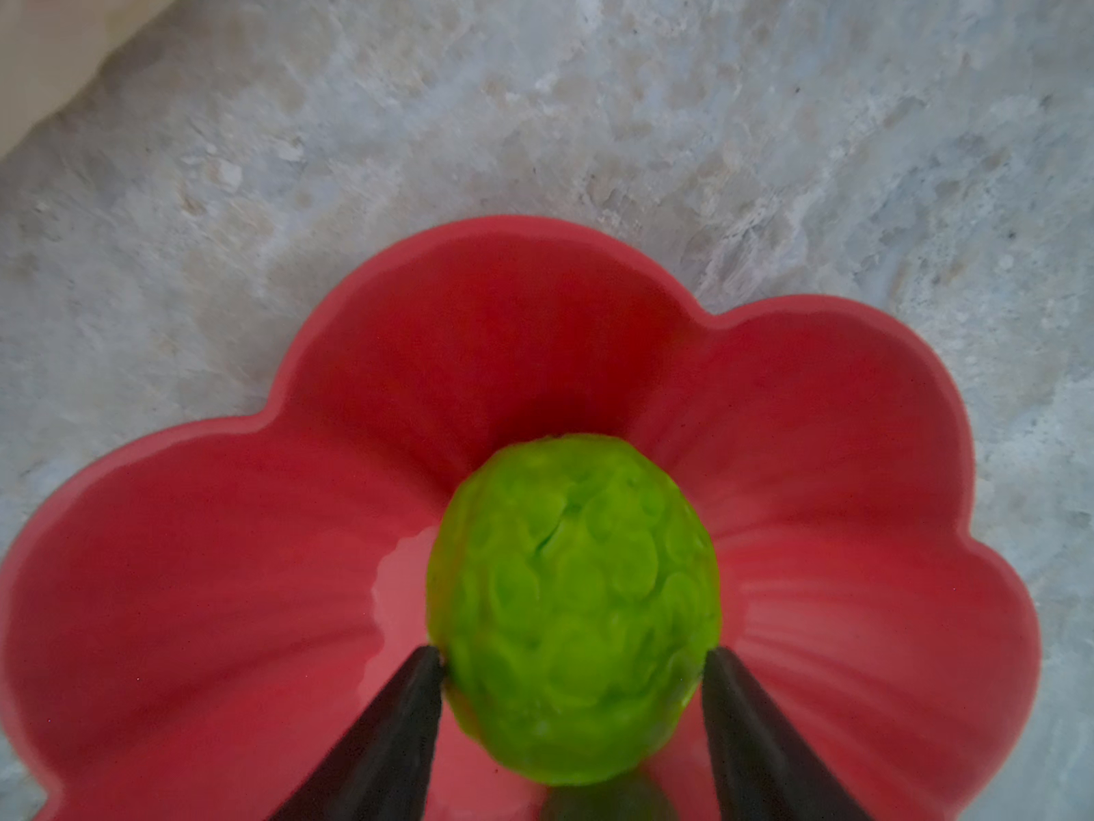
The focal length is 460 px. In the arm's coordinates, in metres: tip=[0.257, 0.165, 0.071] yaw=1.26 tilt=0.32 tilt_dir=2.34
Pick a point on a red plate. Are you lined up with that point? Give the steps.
Red plate: pixel (164, 569)
Spot straight below the gripper: (582, 673)
Offset right in the image ~ -0.089 m
Offset up in the image ~ 0.018 m
Image right, in the arm's axes = (cos(yaw), sin(yaw)) = (cos(1.26), sin(1.26)) = (0.306, 0.952)
Image up, in the arm's axes = (-sin(yaw), cos(yaw)) = (-0.952, 0.306)
Move = offset right * image right + offset up * image up = -0.089 * (0.306, 0.952) + 0.018 * (-0.952, 0.306) = (-0.044, -0.079) m
Goal = tip + move = (0.257, 0.165) + (-0.044, -0.079) = (0.213, 0.086) m
Distance to move = sqrt((-0.044)**2 + (-0.079)**2) = 0.090 m
Lined up (within 0.02 m)? 0.090 >= 0.02, so no
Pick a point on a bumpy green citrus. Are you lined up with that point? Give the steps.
Bumpy green citrus: pixel (574, 604)
Spot straight below the gripper: (582, 673)
Offset right in the image ~ -0.002 m
Offset up in the image ~ 0.016 m
Image right, in the arm's axes = (cos(yaw), sin(yaw)) = (cos(1.26), sin(1.26)) = (0.306, 0.952)
Image up, in the arm's axes = (-sin(yaw), cos(yaw)) = (-0.952, 0.306)
Move = offset right * image right + offset up * image up = -0.002 * (0.306, 0.952) + 0.016 * (-0.952, 0.306) = (-0.016, 0.003) m
Goal = tip + move = (0.257, 0.165) + (-0.016, 0.003) = (0.241, 0.168) m
Distance to move = sqrt((-0.016)**2 + 0.003**2) = 0.016 m
Lined up (within 0.02 m)? 0.016 < 0.02, so yes
